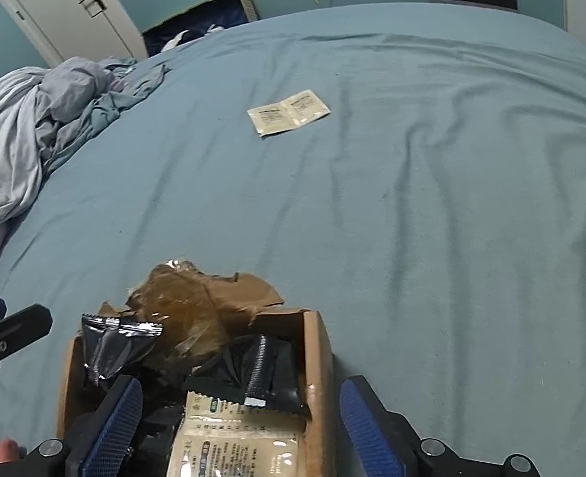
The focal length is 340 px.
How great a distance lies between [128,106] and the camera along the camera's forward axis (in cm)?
66.2

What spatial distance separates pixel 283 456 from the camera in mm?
147

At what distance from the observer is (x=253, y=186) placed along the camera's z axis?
356 millimetres

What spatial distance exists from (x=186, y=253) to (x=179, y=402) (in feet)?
0.542

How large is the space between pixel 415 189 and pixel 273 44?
1.696ft

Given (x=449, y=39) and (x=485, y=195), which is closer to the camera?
(x=485, y=195)

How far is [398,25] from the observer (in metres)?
0.564

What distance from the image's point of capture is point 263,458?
0.480 ft

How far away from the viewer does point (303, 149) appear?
373 millimetres

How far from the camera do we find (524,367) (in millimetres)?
183

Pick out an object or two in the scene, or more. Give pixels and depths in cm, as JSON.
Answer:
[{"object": "black packet", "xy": [263, 376], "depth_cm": 15.0}, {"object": "box", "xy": [318, 414], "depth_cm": 14.0}, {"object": "bed", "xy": [288, 114], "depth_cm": 42.5}]

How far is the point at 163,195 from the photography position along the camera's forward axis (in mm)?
393

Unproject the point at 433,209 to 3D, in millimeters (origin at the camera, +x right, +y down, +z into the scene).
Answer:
(125, -29, 281)

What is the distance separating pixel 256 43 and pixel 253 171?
0.473m

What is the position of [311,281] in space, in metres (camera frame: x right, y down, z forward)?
(0.015, 0.034, 0.269)

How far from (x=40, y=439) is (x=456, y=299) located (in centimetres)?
41.3

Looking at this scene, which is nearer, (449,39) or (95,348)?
(95,348)

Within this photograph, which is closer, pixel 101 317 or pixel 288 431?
pixel 288 431
